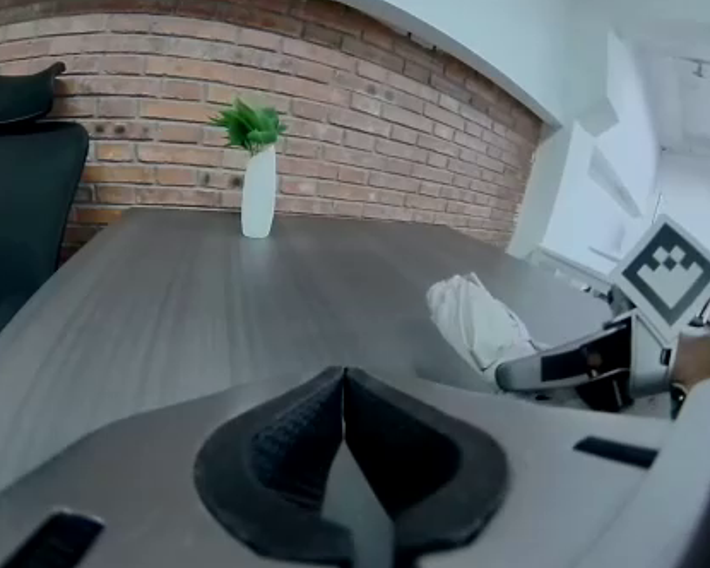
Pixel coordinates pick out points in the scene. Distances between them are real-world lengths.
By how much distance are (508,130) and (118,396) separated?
1.571 meters

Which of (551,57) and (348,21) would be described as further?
(551,57)

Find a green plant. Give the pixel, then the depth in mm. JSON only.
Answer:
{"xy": [257, 183], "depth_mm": 495}

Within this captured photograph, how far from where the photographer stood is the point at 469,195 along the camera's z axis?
44.37 inches

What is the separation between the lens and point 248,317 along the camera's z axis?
0.313 m

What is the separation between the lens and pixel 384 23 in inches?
22.86

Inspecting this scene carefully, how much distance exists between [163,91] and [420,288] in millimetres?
802

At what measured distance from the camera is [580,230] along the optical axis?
1.385 meters

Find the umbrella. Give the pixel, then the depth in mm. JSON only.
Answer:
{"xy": [476, 317], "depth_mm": 249}

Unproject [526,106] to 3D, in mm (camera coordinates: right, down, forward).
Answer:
(927, -894, 1032)

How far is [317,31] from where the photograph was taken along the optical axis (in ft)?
1.761

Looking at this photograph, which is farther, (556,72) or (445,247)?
(556,72)

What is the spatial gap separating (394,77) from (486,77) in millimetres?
514

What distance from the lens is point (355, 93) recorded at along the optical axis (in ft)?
2.244

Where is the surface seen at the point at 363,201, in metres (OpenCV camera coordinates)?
(0.033, -0.296, 0.891)

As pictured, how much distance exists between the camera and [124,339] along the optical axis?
0.221 m

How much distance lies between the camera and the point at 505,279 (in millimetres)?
625

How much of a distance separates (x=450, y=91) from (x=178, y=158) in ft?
3.294

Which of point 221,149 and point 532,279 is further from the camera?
point 532,279

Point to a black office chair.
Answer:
(7,204)
